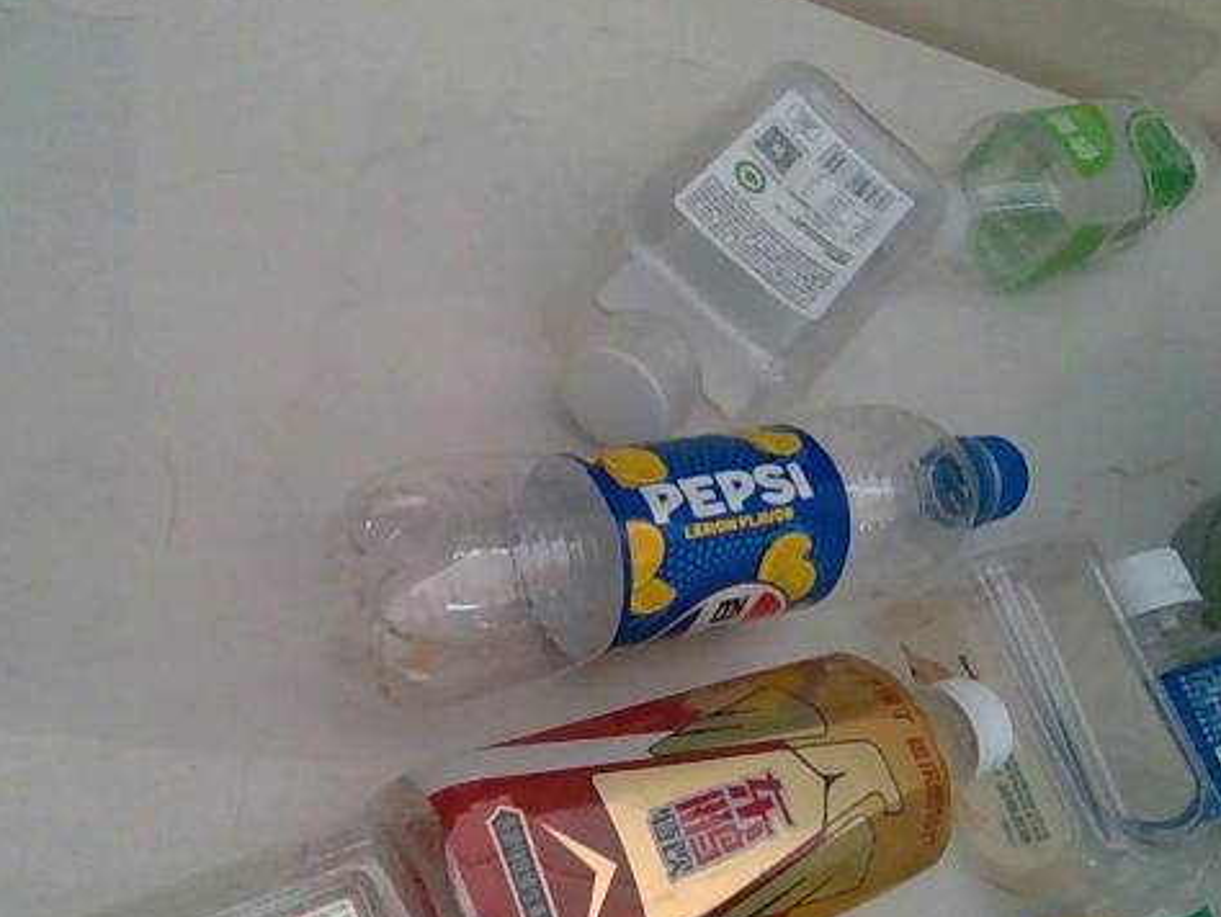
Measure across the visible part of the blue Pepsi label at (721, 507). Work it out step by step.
Actual size ≈ 5.2 cm
Edge pixels: (712, 437), (736, 621)
Apparent size = √((736 − 712)² + (621 − 437)²) = 186 px
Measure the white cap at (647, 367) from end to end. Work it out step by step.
Actual size ≈ 4.2 cm
Edge pixels: (585, 430), (683, 332)
Apparent size = √((683 − 585)² + (430 − 332)²) = 139 px
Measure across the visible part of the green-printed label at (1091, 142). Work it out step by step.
Actual size ≈ 3.0 cm
Edge pixels: (1064, 107), (1108, 164)
Apparent size = √((1108 − 1064)² + (164 − 107)²) = 72 px
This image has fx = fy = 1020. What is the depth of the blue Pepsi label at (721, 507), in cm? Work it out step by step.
Distance from the camera = focal length × actual size ÷ apparent size = 1020 × 5.2 ÷ 186 = 28.5 cm
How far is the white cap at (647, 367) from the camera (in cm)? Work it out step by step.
Distance from the camera = focal length × actual size ÷ apparent size = 1020 × 4.2 ÷ 139 = 30.8 cm
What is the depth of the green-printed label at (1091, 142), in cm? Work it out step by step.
Distance from the camera = focal length × actual size ÷ apparent size = 1020 × 3.0 ÷ 72 = 42.5 cm
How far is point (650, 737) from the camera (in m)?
0.234
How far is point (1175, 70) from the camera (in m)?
0.510
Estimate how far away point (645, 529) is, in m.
0.259
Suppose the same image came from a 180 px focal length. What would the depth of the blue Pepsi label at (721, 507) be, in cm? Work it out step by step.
Distance from the camera = focal length × actual size ÷ apparent size = 180 × 5.2 ÷ 186 = 5.0 cm
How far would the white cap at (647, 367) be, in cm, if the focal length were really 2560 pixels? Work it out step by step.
Distance from the camera = focal length × actual size ÷ apparent size = 2560 × 4.2 ÷ 139 = 77.4 cm
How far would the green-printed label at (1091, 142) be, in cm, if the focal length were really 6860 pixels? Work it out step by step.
Distance from the camera = focal length × actual size ÷ apparent size = 6860 × 3.0 ÷ 72 = 285.8 cm
